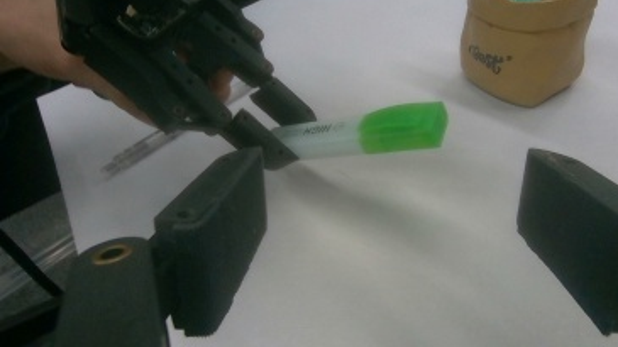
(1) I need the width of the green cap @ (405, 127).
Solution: 0.022 metres
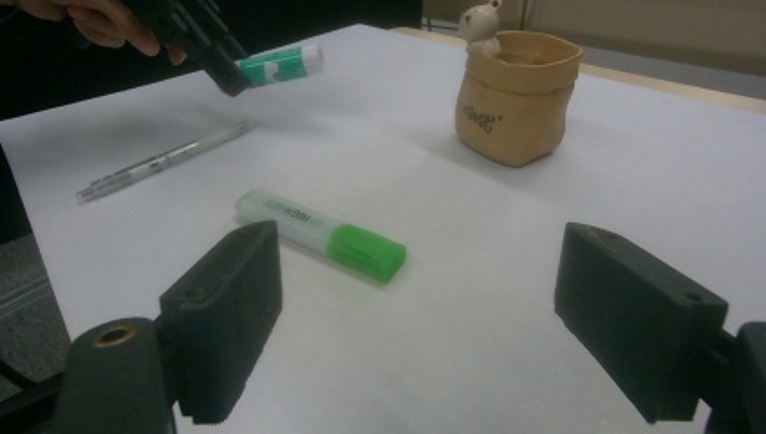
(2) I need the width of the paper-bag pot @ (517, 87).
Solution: 0.074 metres
